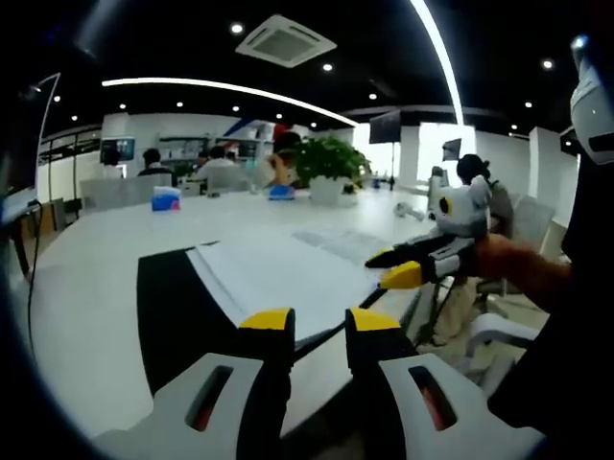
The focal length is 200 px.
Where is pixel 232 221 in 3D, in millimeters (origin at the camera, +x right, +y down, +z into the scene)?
(-239, -7, 548)

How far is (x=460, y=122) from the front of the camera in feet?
12.238

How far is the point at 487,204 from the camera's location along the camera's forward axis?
0.636ft

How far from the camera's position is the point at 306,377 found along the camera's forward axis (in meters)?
0.126

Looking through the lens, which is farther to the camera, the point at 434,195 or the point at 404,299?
the point at 434,195

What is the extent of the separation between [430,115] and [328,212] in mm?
5479

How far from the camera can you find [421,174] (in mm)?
4702

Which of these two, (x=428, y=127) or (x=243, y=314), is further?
(x=428, y=127)

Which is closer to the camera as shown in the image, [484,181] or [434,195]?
[484,181]

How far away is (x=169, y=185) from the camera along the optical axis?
5.716ft

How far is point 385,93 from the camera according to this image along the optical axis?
387.1 centimetres

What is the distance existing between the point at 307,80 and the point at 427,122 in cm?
331.9

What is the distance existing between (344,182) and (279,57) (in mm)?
2455

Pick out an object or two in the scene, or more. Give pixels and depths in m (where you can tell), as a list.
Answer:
- white pot (327, 191): 0.889 m
- white tabletop (96, 278)

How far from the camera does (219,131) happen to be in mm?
4725

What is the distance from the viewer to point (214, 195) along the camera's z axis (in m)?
1.028

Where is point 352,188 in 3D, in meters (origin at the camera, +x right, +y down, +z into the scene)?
(0.250, -0.246, 1.365)

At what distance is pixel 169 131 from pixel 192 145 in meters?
0.766
